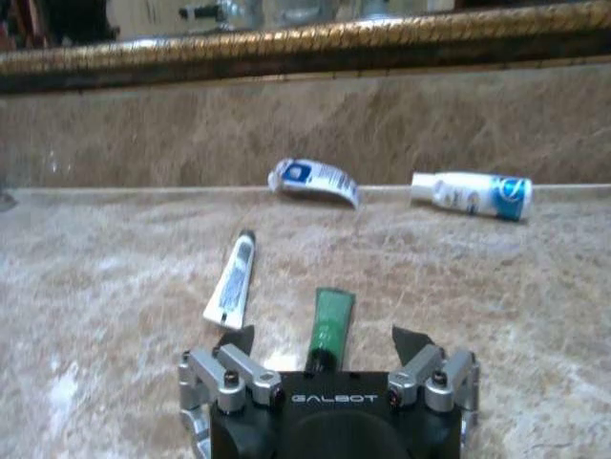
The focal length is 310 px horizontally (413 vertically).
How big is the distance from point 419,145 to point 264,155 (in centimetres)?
23.9

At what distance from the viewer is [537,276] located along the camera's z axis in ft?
0.99

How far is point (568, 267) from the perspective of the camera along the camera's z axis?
1.014ft

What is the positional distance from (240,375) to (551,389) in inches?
8.38

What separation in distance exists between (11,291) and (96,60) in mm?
283

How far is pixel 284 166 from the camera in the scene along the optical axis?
18.63 inches

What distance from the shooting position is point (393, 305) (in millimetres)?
286

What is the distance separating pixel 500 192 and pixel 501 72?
0.13 meters

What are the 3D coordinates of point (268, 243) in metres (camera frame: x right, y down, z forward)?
(-0.049, 0.007, 0.387)

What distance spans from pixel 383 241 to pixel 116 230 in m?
0.37

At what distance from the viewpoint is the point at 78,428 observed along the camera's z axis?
0.21 metres

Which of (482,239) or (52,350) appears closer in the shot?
(52,350)

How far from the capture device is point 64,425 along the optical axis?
8.47 inches

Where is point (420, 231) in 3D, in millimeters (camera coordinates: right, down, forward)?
(138, -4, 381)

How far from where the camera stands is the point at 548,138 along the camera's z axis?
432 millimetres

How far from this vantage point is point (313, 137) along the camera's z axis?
1.573ft

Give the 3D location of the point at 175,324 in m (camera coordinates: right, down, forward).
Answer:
(-0.122, 0.061, 0.285)

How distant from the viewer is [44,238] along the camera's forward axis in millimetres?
432

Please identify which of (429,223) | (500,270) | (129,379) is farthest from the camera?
(429,223)

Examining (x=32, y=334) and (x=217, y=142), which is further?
(x=217, y=142)

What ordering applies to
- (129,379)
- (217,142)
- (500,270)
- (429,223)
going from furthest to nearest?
1. (217,142)
2. (429,223)
3. (500,270)
4. (129,379)

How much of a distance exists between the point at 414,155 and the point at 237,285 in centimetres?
31.0
